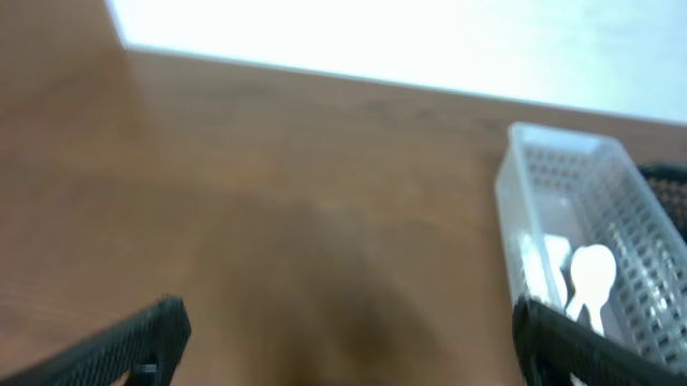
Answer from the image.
To be in line with the white plastic spoon located at (593,268), the fingertips should slide 25.1 cm to the right.
Moving straight along its axis, the tool tip reaches the level of the white plastic spoon located at (593,268) after 21.1 cm.
